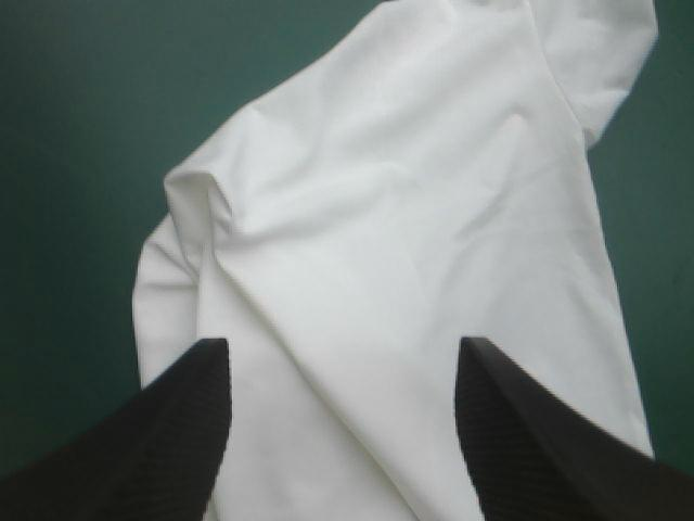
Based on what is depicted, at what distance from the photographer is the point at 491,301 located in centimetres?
33.9

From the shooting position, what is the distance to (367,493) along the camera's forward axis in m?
0.29

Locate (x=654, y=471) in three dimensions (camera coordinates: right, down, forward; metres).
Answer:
(0.040, 0.030, 0.069)

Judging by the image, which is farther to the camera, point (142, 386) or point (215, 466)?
point (142, 386)

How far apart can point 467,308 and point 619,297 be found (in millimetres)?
112

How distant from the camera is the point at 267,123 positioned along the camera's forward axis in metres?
0.34

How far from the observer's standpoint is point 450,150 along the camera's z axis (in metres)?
0.37

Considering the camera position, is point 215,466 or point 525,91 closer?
point 215,466

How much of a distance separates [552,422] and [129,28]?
1.254 feet

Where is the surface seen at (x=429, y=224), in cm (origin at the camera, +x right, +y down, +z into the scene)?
(5.6, -0.6, 34.4)

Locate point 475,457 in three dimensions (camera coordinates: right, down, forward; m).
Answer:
(0.026, 0.044, 0.106)

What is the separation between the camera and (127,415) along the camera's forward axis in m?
0.08

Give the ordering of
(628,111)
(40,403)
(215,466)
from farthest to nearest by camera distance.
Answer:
1. (628,111)
2. (40,403)
3. (215,466)

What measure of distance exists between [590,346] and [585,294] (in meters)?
0.03

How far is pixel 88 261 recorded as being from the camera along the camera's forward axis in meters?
0.32

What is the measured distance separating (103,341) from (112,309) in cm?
1.8

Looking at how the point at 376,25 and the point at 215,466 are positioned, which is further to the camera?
the point at 376,25

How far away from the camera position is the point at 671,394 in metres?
0.35

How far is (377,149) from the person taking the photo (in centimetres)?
35.4

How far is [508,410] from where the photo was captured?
3.50 inches

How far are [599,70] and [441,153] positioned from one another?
14.1 centimetres

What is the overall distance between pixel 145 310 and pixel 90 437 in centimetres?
25.2

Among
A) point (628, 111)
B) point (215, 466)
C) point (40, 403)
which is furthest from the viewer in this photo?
point (628, 111)
